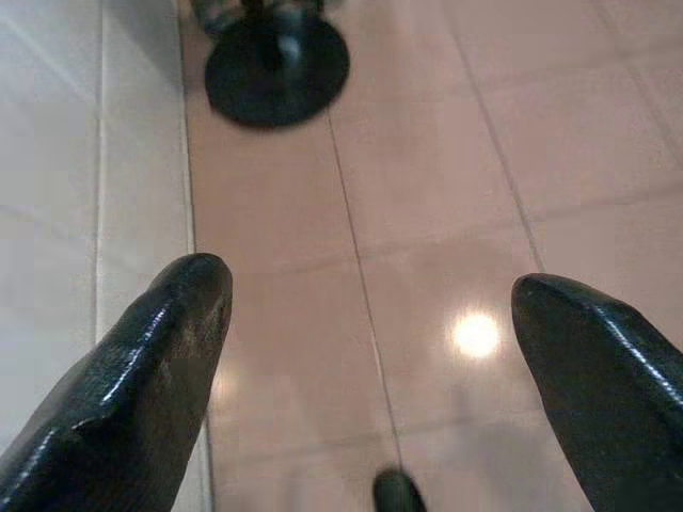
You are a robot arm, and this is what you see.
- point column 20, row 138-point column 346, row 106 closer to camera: point column 20, row 138
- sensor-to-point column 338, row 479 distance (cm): 67.4
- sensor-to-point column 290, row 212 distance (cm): 81.8
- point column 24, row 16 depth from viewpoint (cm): 44.7
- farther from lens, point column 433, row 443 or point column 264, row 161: point column 264, row 161
